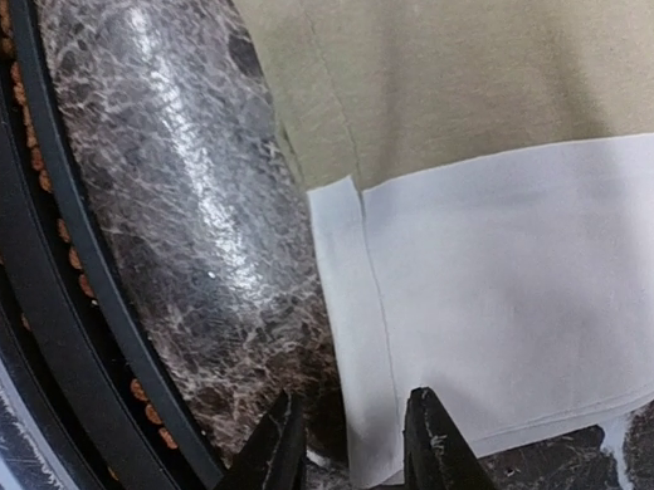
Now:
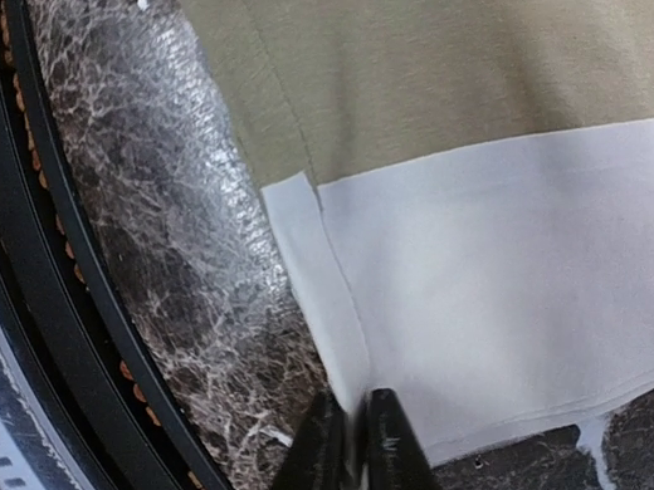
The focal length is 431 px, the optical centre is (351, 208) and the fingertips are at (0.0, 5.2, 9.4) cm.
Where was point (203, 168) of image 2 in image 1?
[234, 172]
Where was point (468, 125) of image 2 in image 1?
[512, 129]
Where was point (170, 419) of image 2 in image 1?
[188, 440]
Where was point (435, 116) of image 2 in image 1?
[481, 118]
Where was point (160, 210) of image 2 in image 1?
[184, 217]
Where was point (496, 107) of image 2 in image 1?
[538, 113]
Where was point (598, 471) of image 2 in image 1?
[618, 472]
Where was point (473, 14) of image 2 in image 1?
[517, 20]
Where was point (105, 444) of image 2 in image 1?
[114, 471]
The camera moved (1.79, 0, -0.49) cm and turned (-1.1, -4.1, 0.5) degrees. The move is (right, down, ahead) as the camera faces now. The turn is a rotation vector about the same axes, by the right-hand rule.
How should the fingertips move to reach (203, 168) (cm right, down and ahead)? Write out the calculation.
In image 1: (234, 172)
Lens distortion: small
With the camera's turn undone = (234, 172) rotated by (1.1, 4.1, -0.5) degrees = (266, 165)
Shift in x = 266 − 203 = 63 px
Pixels from centre = 266 − 351 = -85 px
Depth = (focal length × move right − pixels from centre × move ahead) / shift = (431 × 1.79 − (-85) × (-0.49)) / 63 = (771.49 − 41.65) / 63 = 729.84 / 63 = 11.6 cm
Right of the camera ≈ -4.2 cm
Down from the camera ≈ -1.1 cm
From the fingertips = (right, down, depth) − fingertips = (-4.2, -1.1, 11.6) − (0.0, 5.2, 9.4) = (-4.2, -6.3, 2.2) cm
Between the fingers? no
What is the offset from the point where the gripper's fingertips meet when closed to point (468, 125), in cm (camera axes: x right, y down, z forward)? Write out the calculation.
In image 1: (512, 129)
Lens distortion: small
With the camera's turn undone = (512, 129) rotated by (1.1, 4.1, -0.5) degrees = (548, 116)
Shift in x = 548 − 468 = 80 px
Pixels from centre = 548 − 351 = 197 px
Depth = (focal length × move right − pixels from centre × move ahead) / shift = (431 × 1.79 − 197 × (-0.49)) / 80 = (771.49 − (-96.53)) / 80 = 868.02 / 80 = 10.9 cm
Right of the camera = (x − centre x) × depth / focal length = (468 − 351) × 10.9 / 431 = 3.0 cm
Down from the camera = (y − centre y) × depth / focal length = (125 − 208) × 10.9 / 431 = -2.1 cm
From the fingertips = (right, down, depth) − fingertips = (3.0, -2.1, 10.9) − (0.0, 5.2, 9.4) = (3.0, -7.3, 1.5) cm
Between the fingers? no
